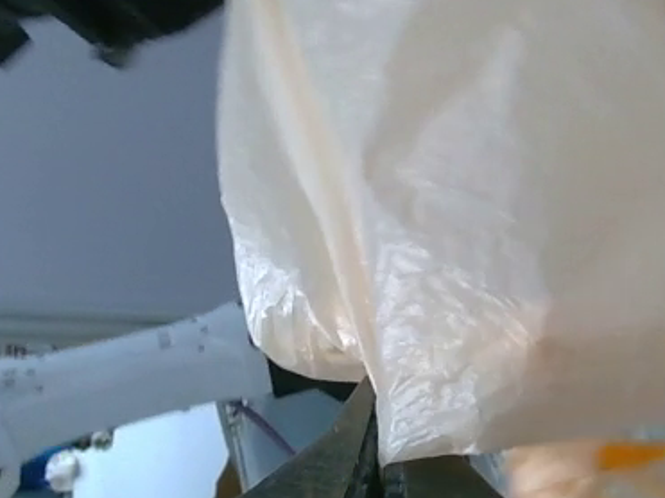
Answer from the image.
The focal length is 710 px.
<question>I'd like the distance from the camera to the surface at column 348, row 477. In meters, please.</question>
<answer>It's 0.088 meters away.</answer>
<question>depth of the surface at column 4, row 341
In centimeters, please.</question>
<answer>94.4 centimeters or so.</answer>
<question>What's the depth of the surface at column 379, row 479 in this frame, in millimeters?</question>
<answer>Depth: 91 millimeters.</answer>
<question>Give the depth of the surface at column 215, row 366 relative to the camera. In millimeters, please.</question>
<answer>Around 514 millimeters.</answer>
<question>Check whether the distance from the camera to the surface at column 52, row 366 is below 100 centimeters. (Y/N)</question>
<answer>Y</answer>
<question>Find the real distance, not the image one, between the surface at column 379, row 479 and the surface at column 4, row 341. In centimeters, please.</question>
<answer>~95.5 centimeters</answer>
